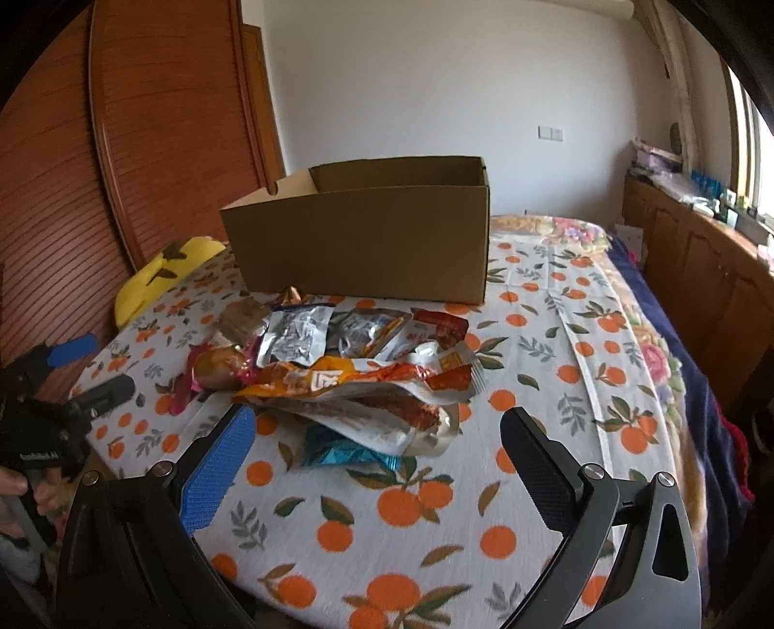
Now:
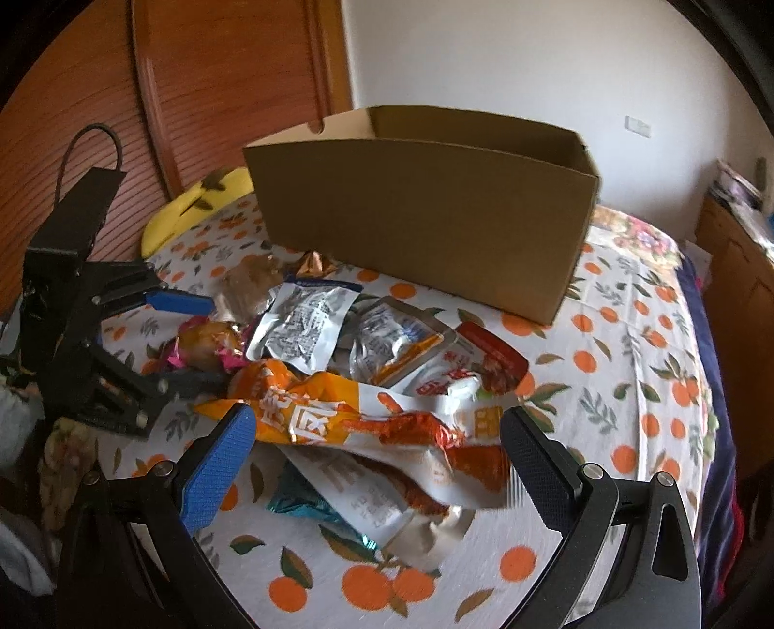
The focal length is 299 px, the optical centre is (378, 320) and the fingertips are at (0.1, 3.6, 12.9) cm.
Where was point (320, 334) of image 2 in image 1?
[312, 338]
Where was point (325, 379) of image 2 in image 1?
[327, 360]
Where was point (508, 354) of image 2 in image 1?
[452, 321]
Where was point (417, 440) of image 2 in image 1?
[403, 376]
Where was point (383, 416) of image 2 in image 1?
[375, 370]
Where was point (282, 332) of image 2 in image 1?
[283, 342]
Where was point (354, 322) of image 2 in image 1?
[335, 330]
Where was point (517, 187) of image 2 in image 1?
[433, 208]
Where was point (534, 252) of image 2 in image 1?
[455, 252]
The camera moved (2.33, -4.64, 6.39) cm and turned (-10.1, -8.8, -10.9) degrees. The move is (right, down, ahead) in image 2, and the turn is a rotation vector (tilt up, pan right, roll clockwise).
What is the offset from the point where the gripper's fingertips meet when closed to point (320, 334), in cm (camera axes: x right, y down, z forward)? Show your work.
Match in image 1: (312, 338)
Lens distortion: small
With the camera's turn undone = (312, 338) rotated by (10.1, 8.8, 10.9) degrees = (361, 277)
Parallax in y = 277 - 334 = -57 px
Pixels from centre = 277 - 320 = -43 px
Depth = (focal length * move down - pixels from centre * move ahead) / parallax = (299 * (-4.64) - (-43) * 6.39) / (-57) = (-1387.36 - (-274.77)) / (-57) = -1112.59 / (-57) = 19.5 cm
Right of the camera = (x - centre x) * depth / focal length = (320 - 378) * 19.5 / 299 = -3.8 cm
Down from the camera = (y - centre y) * depth / focal length = (334 - 320) * 19.5 / 299 = 0.9 cm
Offset = (right, down, depth) - fingertips = (-3.8, 0.9, 19.5) - (0.1, 3.6, 12.9) = (-3.9, -2.7, 6.6) cm
Between the fingers? no
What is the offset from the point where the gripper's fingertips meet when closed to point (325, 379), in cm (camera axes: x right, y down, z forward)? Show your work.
Match in image 1: (327, 360)
Lens distortion: small
With the camera's turn undone = (327, 360) rotated by (10.1, 8.8, 10.9) degrees = (372, 301)
Parallax in y = 301 - 379 = -78 px
Pixels from centre = 301 - 320 = -19 px
Depth = (focal length * move down - pixels from centre * move ahead) / parallax = (299 * (-4.64) - (-19) * 6.39) / (-78) = (-1387.36 - (-121.41)) / (-78) = -1265.95 / (-78) = 16.2 cm
Right of the camera = (x - centre x) * depth / focal length = (325 - 378) * 16.2 / 299 = -2.9 cm
Down from the camera = (y - centre y) * depth / focal length = (379 - 320) * 16.2 / 299 = 3.2 cm
Offset = (right, down, depth) - fingertips = (-2.9, 3.2, 16.2) - (0.1, 3.6, 12.9) = (-3.0, -0.4, 3.3) cm
Between the fingers? no
